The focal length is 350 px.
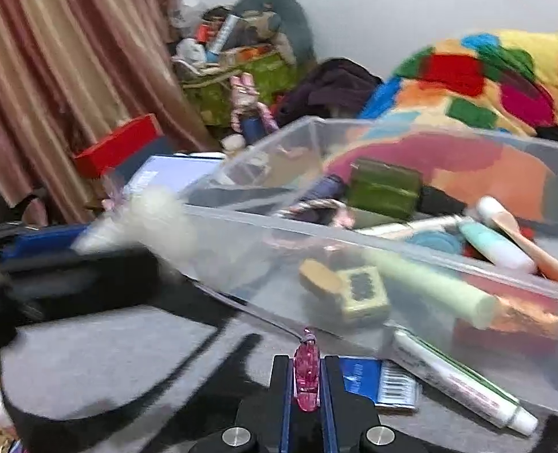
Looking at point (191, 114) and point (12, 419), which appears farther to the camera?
point (191, 114)

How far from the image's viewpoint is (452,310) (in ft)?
0.405

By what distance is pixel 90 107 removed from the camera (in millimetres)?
1568

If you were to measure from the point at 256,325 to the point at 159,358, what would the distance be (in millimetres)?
67

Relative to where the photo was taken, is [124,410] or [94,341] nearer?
[124,410]

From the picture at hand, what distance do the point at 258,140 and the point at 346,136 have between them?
0.919 m

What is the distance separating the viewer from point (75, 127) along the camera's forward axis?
1.577 metres

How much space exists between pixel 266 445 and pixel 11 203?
5.917ft

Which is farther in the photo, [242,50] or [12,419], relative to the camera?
[242,50]

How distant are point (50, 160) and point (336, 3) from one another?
1.619 meters

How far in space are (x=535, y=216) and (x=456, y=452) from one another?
0.190 m

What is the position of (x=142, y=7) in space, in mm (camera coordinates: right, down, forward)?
(-792, -1297, 1653)

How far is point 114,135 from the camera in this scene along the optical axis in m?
1.074

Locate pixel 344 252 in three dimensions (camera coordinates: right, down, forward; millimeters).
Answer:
(27, 10, 144)

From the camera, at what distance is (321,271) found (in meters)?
0.161

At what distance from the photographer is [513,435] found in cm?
10.9

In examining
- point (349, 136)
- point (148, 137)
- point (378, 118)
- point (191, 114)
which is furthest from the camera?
point (191, 114)

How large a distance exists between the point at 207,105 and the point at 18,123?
104.0cm

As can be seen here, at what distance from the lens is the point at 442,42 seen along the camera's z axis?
0.742m

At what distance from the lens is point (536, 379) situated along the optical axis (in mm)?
111

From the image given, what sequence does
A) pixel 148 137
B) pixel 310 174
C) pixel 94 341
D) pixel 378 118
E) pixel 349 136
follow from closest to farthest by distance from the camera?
pixel 94 341 → pixel 349 136 → pixel 310 174 → pixel 378 118 → pixel 148 137

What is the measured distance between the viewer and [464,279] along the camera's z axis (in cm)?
11.3

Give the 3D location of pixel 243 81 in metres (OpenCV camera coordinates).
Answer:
(-0.131, -0.533, 1.212)
